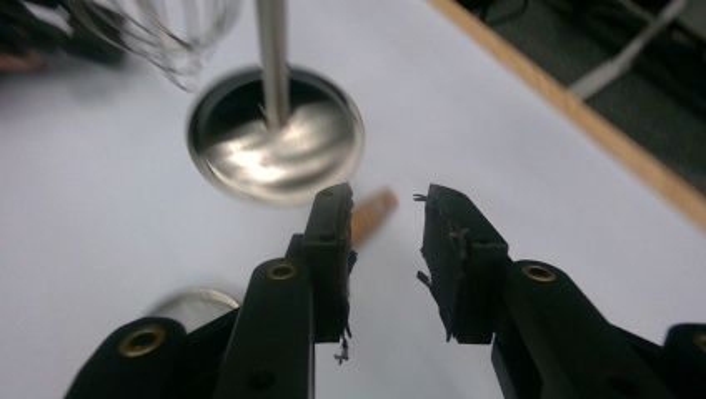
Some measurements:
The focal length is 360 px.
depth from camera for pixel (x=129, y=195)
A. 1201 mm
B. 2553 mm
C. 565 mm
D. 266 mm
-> D.
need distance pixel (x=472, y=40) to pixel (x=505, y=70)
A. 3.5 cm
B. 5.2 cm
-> B.
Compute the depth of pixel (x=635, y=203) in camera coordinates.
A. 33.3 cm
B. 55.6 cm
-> A.
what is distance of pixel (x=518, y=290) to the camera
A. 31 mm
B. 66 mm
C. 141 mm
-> B.
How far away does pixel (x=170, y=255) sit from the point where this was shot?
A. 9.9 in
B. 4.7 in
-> A.
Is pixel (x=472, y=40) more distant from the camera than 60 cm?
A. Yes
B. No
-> B.
